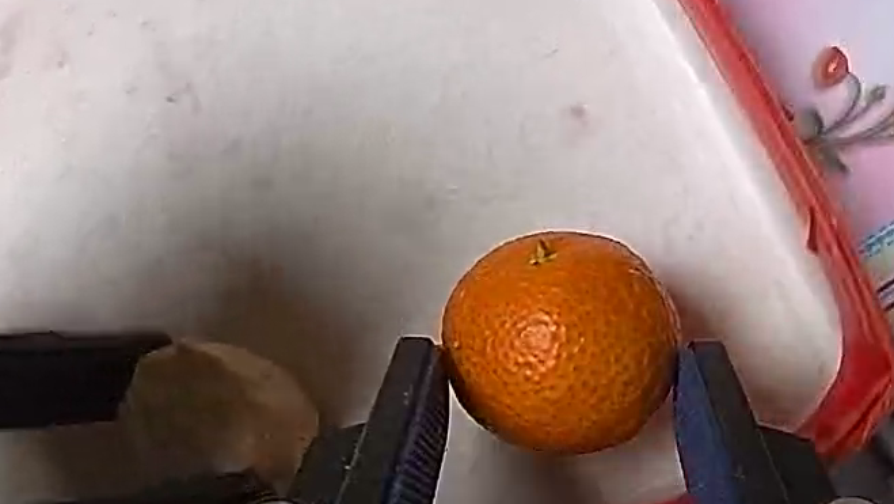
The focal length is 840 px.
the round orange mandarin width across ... 3.6 cm.
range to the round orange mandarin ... 11.3 cm.
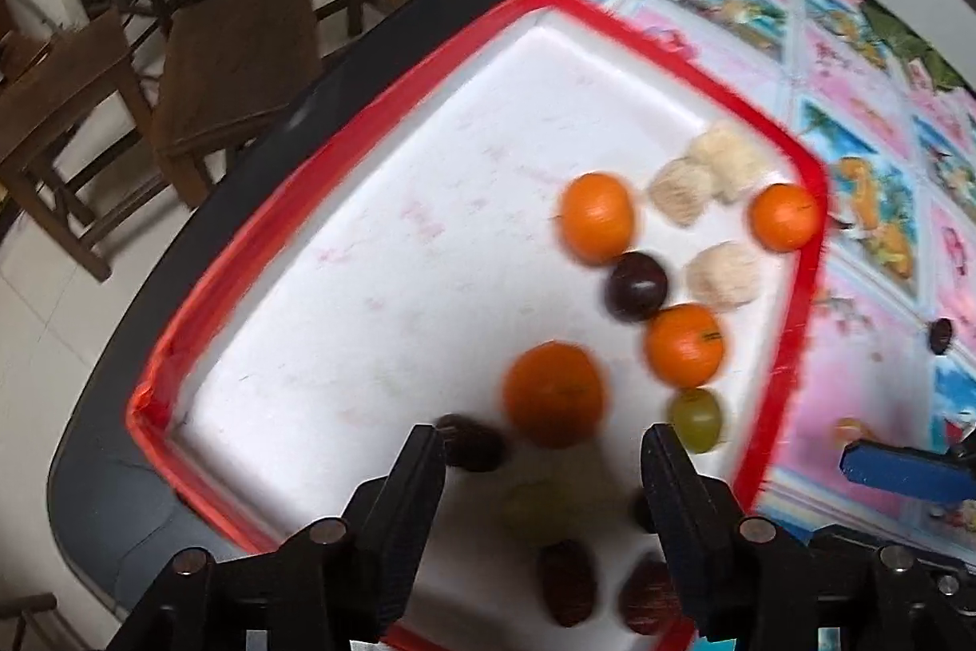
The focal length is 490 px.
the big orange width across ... 3.4 cm.
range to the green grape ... 15.0 cm.
